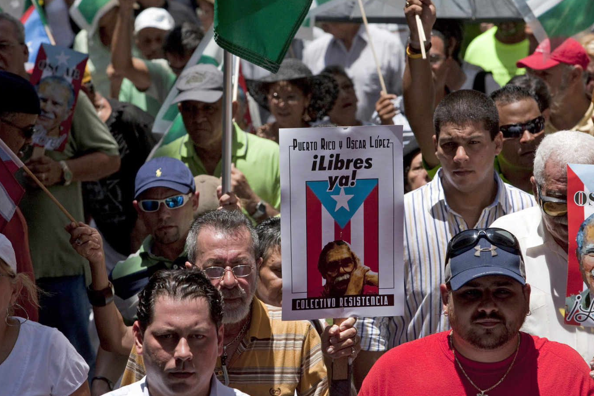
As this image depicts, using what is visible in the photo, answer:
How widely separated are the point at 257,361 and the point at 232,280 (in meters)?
0.35

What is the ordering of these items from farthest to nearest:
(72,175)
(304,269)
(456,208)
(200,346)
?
(72,175)
(456,208)
(304,269)
(200,346)

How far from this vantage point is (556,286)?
701 cm

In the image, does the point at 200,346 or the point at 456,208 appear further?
the point at 456,208

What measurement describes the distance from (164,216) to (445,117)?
5.39 feet

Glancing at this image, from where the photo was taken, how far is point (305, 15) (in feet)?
27.1

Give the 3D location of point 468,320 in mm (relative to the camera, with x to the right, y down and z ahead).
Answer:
(581, 415, 5729)

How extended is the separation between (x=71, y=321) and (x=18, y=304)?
2556mm

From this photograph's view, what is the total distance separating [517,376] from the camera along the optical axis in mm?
5681

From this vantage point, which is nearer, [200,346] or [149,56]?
[200,346]

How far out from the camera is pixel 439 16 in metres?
13.0

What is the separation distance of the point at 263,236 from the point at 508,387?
289cm

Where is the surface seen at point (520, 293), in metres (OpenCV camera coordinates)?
(0.77, 0.33, 5.82)

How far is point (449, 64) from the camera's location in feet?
43.5

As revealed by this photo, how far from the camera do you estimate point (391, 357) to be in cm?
591

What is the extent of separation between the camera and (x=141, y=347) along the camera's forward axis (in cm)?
595

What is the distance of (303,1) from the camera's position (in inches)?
325

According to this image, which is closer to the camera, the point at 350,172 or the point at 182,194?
the point at 350,172

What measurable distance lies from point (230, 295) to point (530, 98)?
3678mm

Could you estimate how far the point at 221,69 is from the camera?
12.7 meters

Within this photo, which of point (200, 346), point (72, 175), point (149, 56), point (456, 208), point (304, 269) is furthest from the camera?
point (149, 56)

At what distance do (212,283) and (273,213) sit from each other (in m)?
3.67

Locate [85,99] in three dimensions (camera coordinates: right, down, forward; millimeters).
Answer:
(-1316, -615, 10551)
